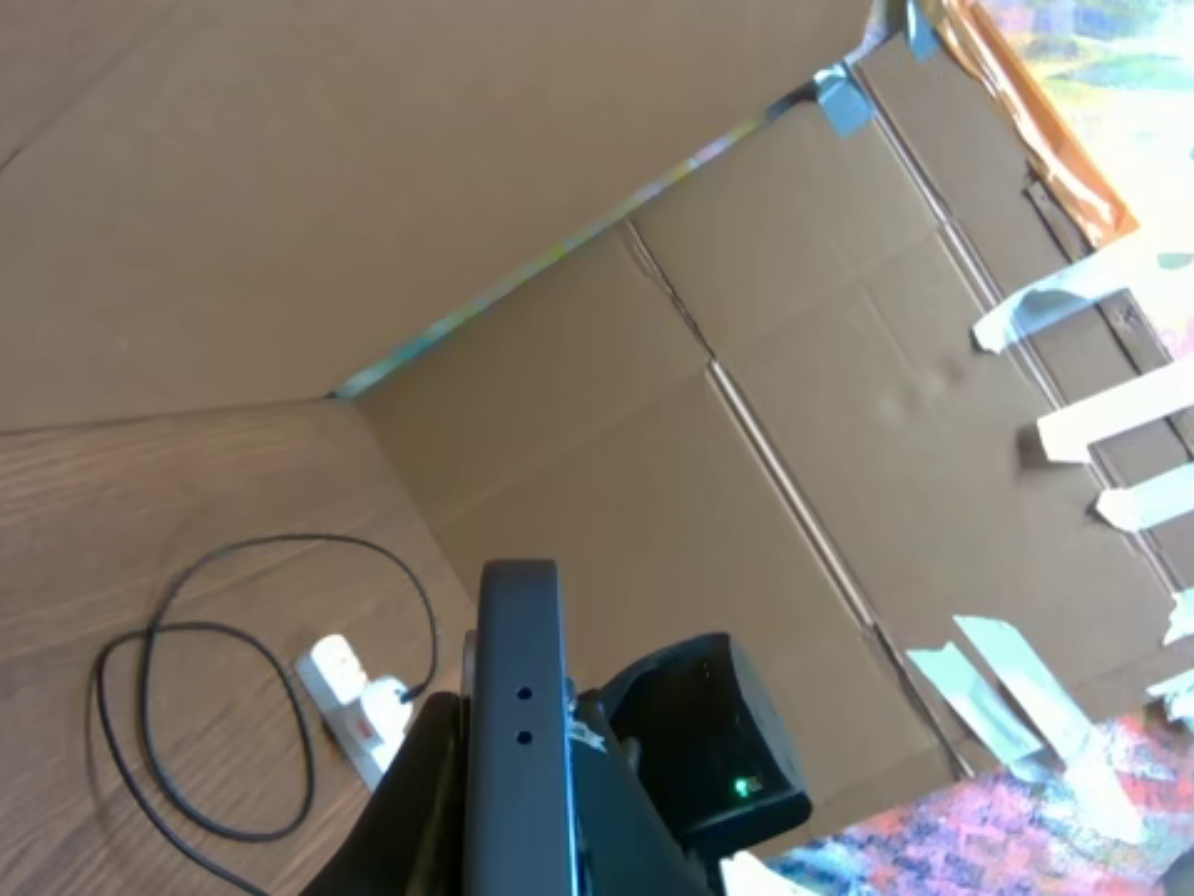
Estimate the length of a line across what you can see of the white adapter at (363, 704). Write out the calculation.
Real span ≈ 7.4 cm
Opposite edges: (329, 727), (399, 680)
Span in pixels = √((399 − 329)² + (727 − 680)²) = 84 px
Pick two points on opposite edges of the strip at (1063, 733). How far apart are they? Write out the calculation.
Real span ≈ 31.2 cm
Opposite edges: (989, 620), (1135, 843)
Span in pixels = √((1135 − 989)² + (843 − 620)²) = 267 px
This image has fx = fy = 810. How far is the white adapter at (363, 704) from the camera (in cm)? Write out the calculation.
Depth = focal length × real span ÷ span in pixels = 810 × 7.4 ÷ 84 = 71.4 cm
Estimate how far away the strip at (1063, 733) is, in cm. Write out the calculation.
Depth = focal length × real span ÷ span in pixels = 810 × 31.2 ÷ 267 = 94.7 cm
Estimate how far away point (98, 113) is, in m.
0.356
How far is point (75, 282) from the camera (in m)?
0.466
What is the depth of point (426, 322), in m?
0.992
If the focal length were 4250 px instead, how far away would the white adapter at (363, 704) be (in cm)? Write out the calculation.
Depth = focal length × real span ÷ span in pixels = 4250 × 7.4 ÷ 84 = 374.4 cm
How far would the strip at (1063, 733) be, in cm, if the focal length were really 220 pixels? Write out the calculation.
Depth = focal length × real span ÷ span in pixels = 220 × 31.2 ÷ 267 = 25.7 cm
